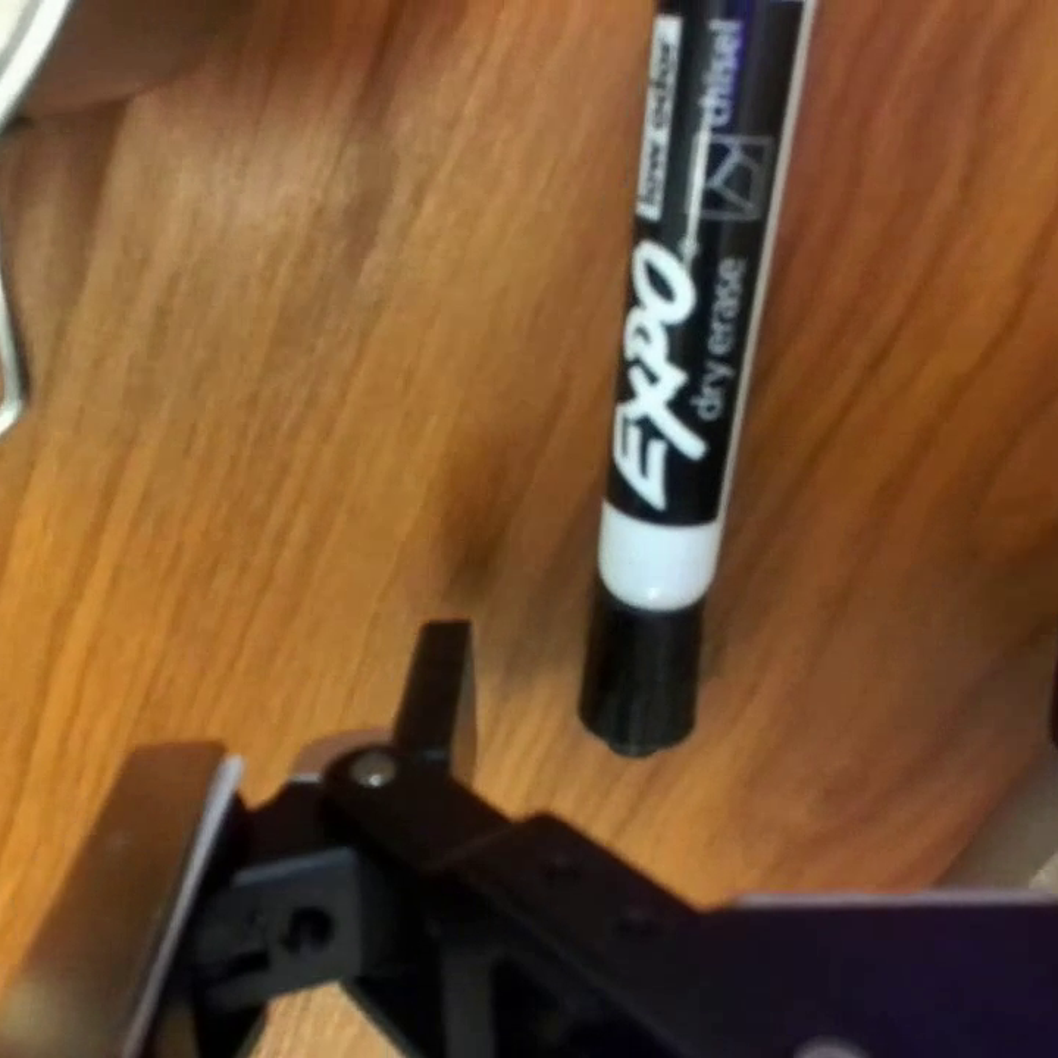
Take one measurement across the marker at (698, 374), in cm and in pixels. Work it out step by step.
Physical span ~ 1.6 cm
Edge pixels: (619, 362), (749, 382)
Span in the image = sqrt((749 - 619)**2 + (382 - 362)**2) = 132 px
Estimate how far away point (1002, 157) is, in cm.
13.1
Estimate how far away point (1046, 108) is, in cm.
12.9
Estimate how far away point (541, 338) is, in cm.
14.5
